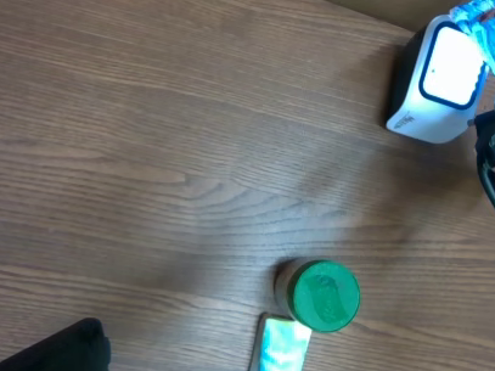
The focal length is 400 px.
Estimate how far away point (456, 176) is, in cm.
52.0
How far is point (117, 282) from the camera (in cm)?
39.9
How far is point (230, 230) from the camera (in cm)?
43.5
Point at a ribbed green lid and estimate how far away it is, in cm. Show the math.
Pixel: (324, 293)
Opposite edges: (288, 296), (359, 296)
Size in the image = 359 - 288 = 71 px
True size: about 6.7 cm
Depth = focal length * true size / size in the image = 400 * 6.7 / 71 = 37.7 cm
